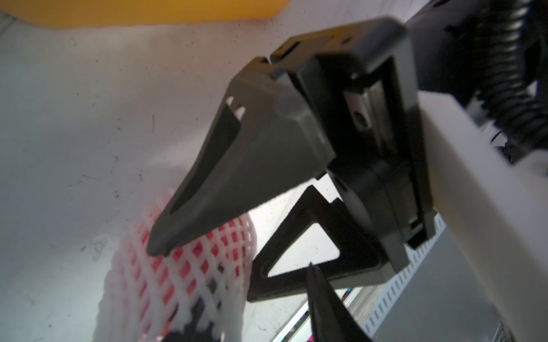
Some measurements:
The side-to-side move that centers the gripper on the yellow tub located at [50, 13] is 12.4cm to the left.
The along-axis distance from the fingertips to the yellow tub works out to 7.2cm.
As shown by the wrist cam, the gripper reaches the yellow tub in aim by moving up.
